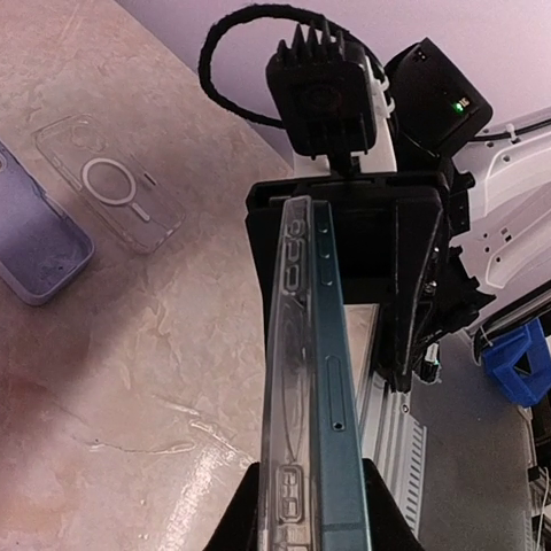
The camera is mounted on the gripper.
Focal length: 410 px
**Question:** What left/right and up/down correction puts the purple case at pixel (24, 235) dead ahead of the jaws? Give it in centimeters. Roughly is fine.
**Answer:** left: 20 and up: 1

**Question:** Along the gripper's pointing direction, how far is the fingertip plane from the purple case? Give it in centimeters. Roughly is fine. Number only.
**Answer:** 17

